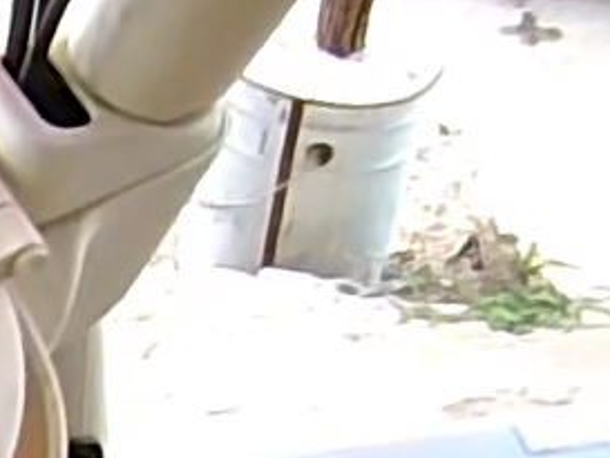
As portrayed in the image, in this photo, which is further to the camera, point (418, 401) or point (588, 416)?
point (418, 401)

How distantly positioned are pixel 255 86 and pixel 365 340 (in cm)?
31.4

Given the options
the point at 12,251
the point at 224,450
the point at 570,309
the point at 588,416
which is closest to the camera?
the point at 12,251

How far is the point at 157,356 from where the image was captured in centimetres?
142.3

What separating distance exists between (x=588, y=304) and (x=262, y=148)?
1.353ft

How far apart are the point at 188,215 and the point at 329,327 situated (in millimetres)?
312

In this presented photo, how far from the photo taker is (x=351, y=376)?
1.400m

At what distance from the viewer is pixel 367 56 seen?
1644mm

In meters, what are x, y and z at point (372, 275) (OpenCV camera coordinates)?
(0.081, 0.056, 1.671)

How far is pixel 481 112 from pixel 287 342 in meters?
0.879

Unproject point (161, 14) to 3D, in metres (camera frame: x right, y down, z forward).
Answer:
(-0.046, -0.069, 0.443)

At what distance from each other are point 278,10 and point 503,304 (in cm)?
115.6

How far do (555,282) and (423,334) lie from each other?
0.773 feet

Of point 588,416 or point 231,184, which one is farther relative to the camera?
point 231,184

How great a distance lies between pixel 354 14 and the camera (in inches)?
60.86

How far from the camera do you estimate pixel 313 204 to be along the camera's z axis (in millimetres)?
1583

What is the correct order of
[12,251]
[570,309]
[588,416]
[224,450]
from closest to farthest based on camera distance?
[12,251] < [588,416] < [224,450] < [570,309]

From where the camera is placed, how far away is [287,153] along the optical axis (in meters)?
1.553

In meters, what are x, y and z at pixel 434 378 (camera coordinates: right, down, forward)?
(0.132, 0.152, 1.425)

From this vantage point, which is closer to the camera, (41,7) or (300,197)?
(41,7)

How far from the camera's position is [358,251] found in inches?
64.61

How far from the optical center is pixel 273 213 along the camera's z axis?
5.250ft

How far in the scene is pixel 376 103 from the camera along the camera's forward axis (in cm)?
156.8
